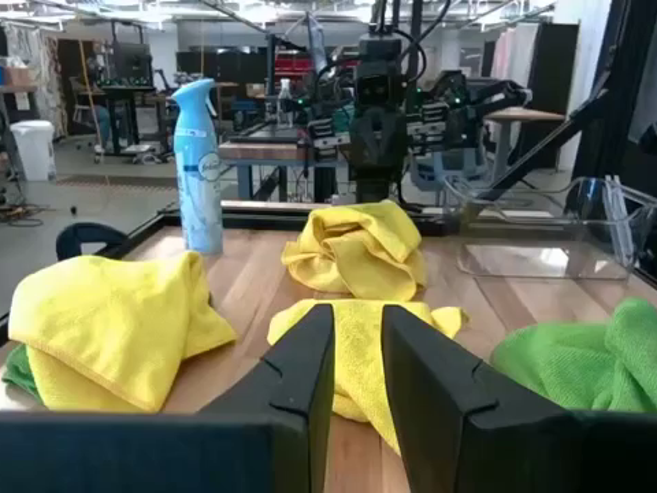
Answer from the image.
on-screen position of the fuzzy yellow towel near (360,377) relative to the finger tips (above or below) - below
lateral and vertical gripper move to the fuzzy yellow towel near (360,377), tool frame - 1.7 centimetres to the right / 13.6 centimetres down
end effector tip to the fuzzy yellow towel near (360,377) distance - 21.7 centimetres
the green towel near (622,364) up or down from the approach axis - down
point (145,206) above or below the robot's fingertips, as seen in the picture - above
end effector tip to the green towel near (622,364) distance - 29.0 centimetres
